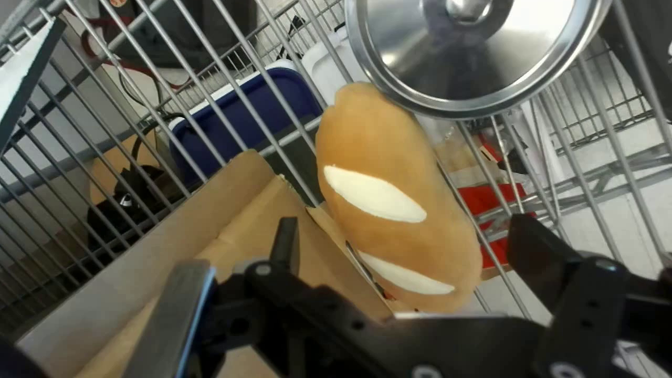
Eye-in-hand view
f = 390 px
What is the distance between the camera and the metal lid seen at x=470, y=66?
Close to 16.2 cm.
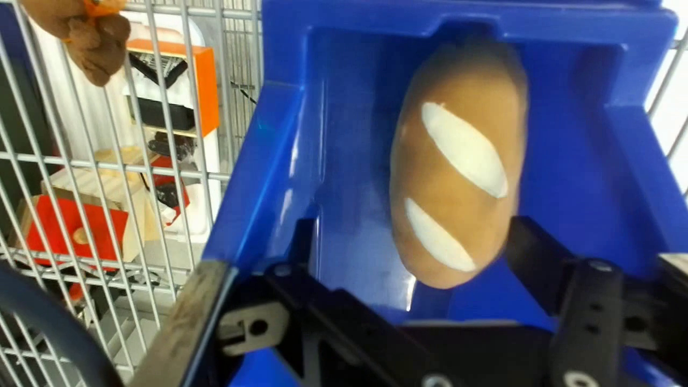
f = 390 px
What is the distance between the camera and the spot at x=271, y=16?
Close to 15.4 cm.
